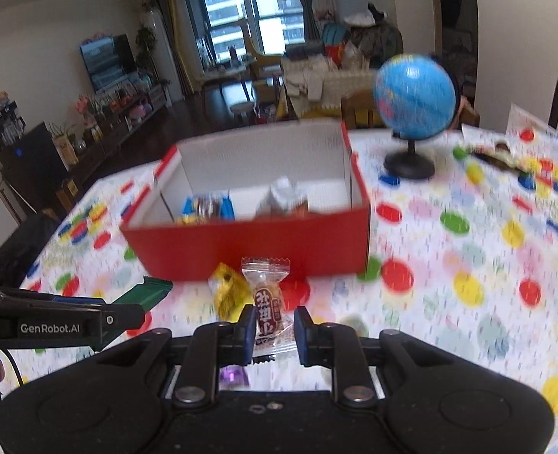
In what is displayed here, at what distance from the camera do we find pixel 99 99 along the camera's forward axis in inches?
109.30

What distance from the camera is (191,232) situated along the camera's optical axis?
11.25 inches

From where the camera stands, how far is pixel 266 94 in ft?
9.654

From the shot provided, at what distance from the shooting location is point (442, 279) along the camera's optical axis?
29.8cm

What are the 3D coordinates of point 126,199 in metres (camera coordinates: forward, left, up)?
(0.563, 0.334, 0.064)

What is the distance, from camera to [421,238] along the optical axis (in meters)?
0.351

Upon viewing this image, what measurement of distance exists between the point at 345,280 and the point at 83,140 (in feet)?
10.497

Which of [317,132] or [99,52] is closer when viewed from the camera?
[317,132]

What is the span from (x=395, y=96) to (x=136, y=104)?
385.2cm

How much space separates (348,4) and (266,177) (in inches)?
132.99

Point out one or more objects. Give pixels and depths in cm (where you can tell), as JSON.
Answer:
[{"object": "yellow packet", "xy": [228, 291], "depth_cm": 29.9}, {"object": "small clear-wrapped candy", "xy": [268, 302]}]

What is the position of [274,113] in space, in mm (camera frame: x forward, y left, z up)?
(2284, 33, 951)

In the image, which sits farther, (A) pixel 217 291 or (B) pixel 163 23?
(B) pixel 163 23

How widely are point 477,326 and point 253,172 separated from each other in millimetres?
402

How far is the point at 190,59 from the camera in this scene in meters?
4.089

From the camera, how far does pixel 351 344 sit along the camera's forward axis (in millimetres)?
80

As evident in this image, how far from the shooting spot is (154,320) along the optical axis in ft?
1.054

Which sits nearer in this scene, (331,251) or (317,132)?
(331,251)
